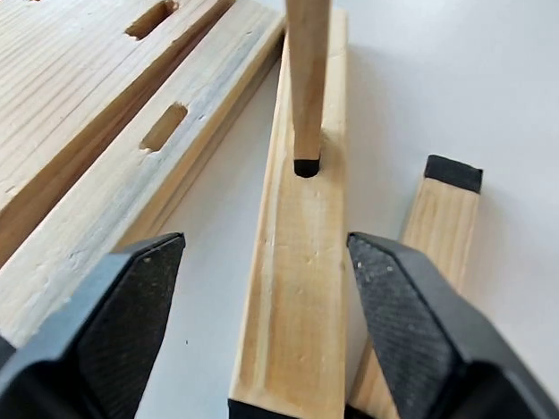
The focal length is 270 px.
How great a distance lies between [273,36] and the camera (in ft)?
0.52

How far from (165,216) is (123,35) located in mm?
105

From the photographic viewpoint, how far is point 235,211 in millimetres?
127

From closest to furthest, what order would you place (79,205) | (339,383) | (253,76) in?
(339,383), (79,205), (253,76)

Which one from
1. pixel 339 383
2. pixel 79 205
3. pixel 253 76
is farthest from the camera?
pixel 253 76

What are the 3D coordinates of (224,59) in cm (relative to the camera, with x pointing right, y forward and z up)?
(-2.8, 14.6, 7.8)

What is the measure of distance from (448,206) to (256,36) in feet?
0.43

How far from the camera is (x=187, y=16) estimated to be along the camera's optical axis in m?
0.16

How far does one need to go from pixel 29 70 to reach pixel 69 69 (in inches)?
0.87

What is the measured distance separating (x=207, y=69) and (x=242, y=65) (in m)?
0.02

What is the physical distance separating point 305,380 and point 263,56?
0.508 feet

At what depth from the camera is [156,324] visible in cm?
7.6

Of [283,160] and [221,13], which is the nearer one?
[283,160]

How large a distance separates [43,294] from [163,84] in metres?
0.10

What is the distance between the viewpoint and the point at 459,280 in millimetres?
102

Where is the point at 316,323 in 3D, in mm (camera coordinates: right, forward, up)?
(12, 86, -37)

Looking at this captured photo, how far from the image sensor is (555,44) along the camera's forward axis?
17.6cm

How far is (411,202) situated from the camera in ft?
0.42

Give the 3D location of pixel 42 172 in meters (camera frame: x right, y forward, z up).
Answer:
(-0.097, 0.111, 0.015)

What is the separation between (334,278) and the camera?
92mm

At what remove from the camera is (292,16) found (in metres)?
0.07

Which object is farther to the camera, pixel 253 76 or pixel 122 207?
pixel 253 76

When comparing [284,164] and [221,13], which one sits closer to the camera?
[284,164]
